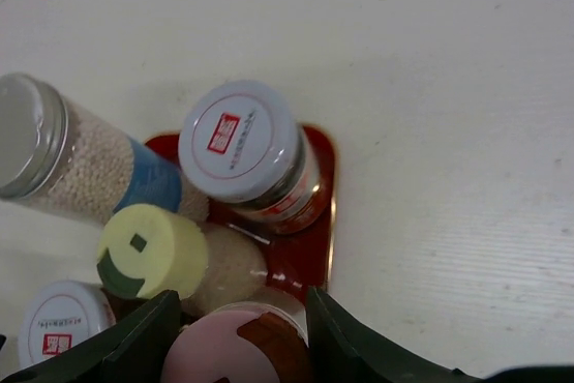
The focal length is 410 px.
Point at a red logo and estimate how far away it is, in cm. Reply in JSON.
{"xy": [228, 122], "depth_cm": 20.4}
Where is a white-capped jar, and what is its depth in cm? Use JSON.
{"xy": [246, 153], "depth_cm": 19.7}
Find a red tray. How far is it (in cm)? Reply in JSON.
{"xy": [299, 259], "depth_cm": 27.7}
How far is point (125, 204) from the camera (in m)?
0.228
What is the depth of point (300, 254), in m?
0.278
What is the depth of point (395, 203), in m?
0.262
